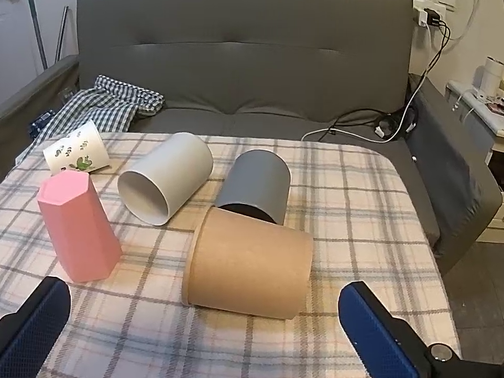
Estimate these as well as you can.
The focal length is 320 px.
> Ignore everything else; how wide is the light grey cup at (167, 176), in metres? Answer in JSON.
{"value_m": 0.07}
> Which is closer to where the photo was taken from, the light grey cup at (167, 176) or the brown paper cup at (248, 264)? Answer in JSON.
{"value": "brown paper cup"}
> Kindly provide the distance between the dark grey cup at (256, 184) and the light grey cup at (167, 176). Measure in metres. Answer in JSON.
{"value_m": 0.09}
> Which of these two is further from the camera: the pink hexagonal cup at (78, 226), the white leaf-print cup at (76, 154)? Answer in JSON.
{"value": "white leaf-print cup"}
> Calculate the distance from the brown paper cup at (248, 264) to the plaid-covered table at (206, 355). Measure in metres. Answer in JSON.
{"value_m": 0.08}
